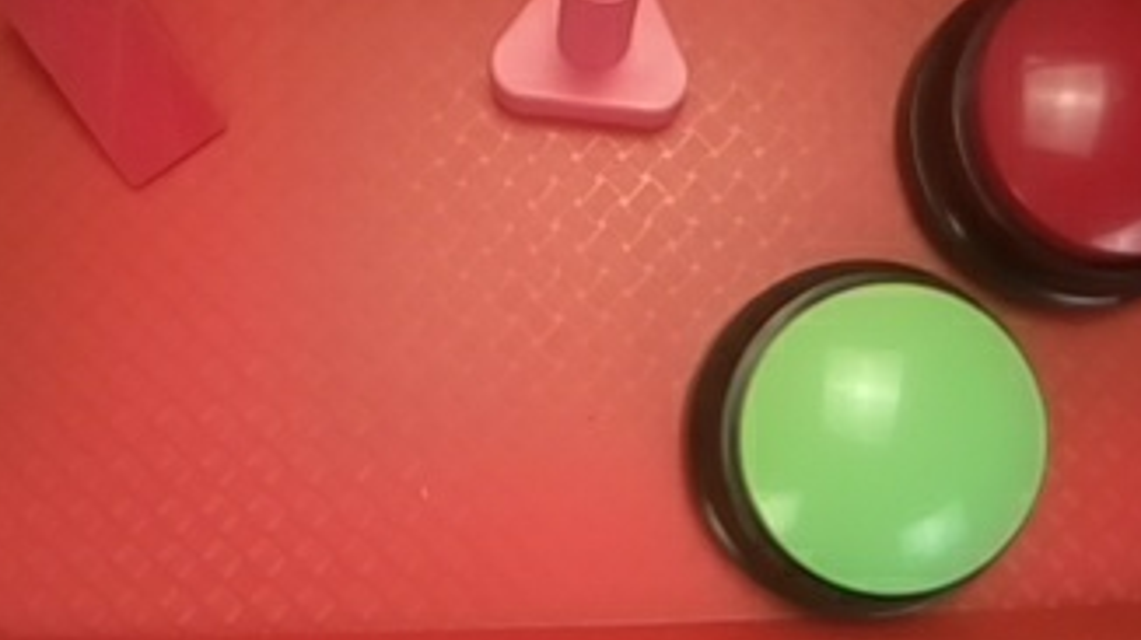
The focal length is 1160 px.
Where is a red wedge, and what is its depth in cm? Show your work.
Position in the image: (103, 50)
Edges: (54, 86), (156, 12)
Size in pixels = sqrt((156 - 54)^2 + (86 - 12)^2) = 126 px
Physical size: about 3.2 cm
Distance from the camera = focal length * physical size / size in pixels = 1160 * 3.2 / 126 = 29.5 cm
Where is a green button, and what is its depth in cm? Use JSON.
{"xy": [887, 428], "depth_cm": 26.0}
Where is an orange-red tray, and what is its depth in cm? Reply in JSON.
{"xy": [372, 547], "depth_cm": 29.3}
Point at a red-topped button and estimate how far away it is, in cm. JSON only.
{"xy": [1107, 110], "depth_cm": 26.2}
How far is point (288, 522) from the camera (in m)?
0.293
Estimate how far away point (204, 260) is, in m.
0.294
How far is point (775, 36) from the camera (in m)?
0.297
